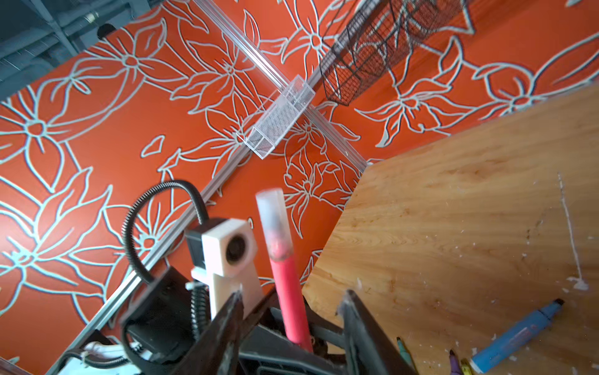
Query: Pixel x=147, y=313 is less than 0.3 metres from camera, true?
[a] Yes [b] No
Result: [a]
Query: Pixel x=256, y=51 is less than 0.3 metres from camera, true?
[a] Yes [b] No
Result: [b]
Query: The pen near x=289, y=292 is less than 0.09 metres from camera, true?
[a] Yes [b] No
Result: [b]
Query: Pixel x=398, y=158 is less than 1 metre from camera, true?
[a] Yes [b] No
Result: [a]
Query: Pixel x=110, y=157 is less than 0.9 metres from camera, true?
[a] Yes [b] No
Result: [a]
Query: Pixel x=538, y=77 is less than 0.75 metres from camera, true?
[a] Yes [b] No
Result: [a]
